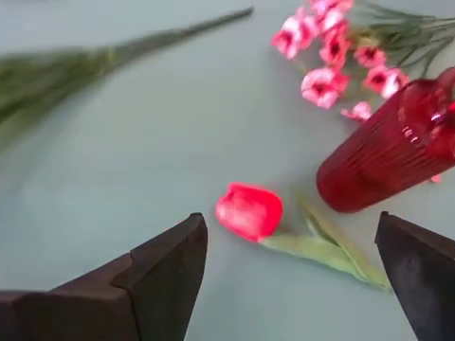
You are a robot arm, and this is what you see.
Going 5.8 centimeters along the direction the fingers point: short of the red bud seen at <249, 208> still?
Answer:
Yes.
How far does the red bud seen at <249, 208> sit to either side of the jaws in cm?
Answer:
Left 2.3 centimeters.
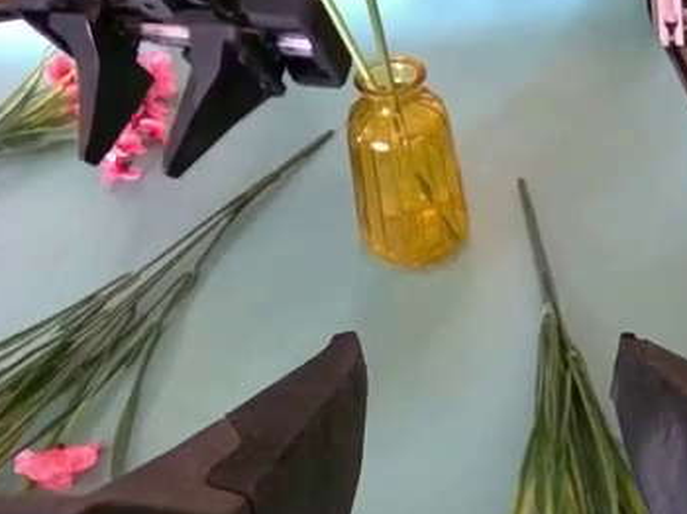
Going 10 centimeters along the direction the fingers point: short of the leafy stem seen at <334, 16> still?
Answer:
Yes.
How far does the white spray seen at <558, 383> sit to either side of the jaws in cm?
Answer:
Right 4.5 centimeters.
